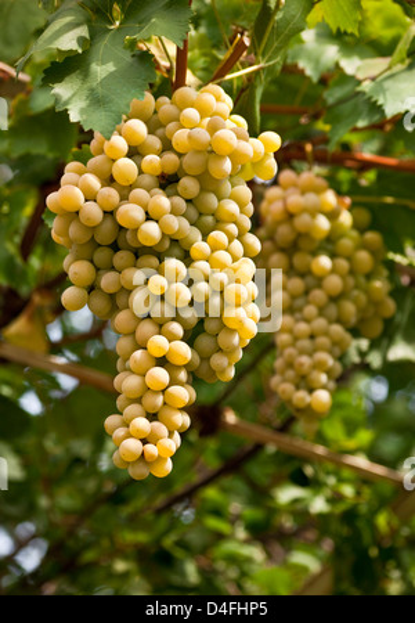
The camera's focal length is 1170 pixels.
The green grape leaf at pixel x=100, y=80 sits 0.776 meters from the camera.
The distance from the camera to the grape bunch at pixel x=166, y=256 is 0.753 meters.
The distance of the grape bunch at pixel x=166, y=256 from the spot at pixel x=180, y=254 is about 0.010 meters.
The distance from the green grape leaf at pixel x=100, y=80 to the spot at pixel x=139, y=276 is 0.139 meters.
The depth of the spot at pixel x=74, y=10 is 0.796 meters.
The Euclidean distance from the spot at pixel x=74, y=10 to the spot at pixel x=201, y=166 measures 0.146 meters.
